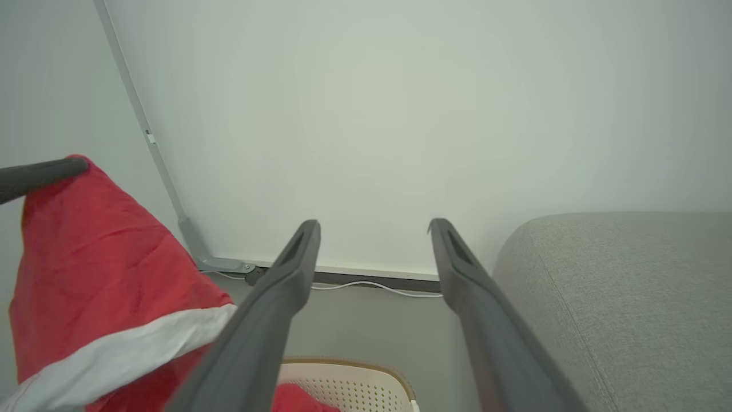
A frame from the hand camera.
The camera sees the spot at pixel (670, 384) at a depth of 20 centimetres.
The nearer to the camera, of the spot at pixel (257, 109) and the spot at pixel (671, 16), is the spot at pixel (671, 16).
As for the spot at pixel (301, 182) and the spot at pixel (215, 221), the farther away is the spot at pixel (215, 221).
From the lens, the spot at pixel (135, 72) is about 63 centimetres away.
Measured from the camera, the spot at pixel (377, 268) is 75 centimetres away.
